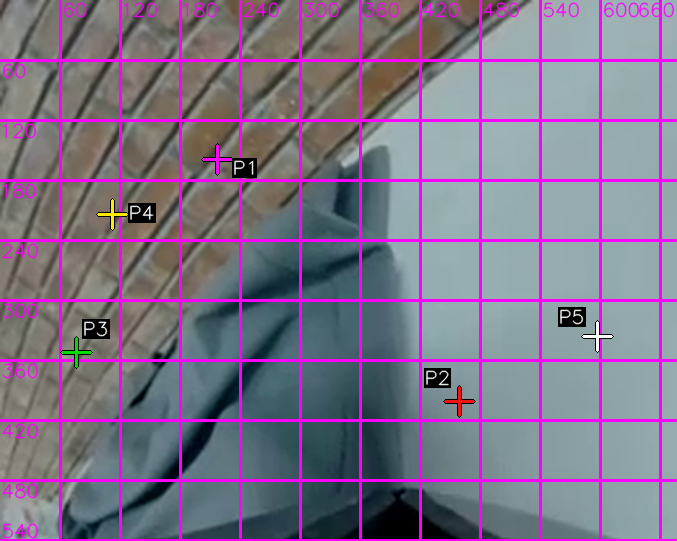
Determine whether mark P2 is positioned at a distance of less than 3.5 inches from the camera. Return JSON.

{"result": false}

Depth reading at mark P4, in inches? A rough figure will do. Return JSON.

{"result_in": 22}

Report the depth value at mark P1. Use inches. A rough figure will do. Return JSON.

{"result_in": 21}

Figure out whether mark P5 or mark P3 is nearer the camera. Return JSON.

{"result": "mark P5"}

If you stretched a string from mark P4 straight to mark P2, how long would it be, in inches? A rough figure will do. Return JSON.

{"result_in": 23}

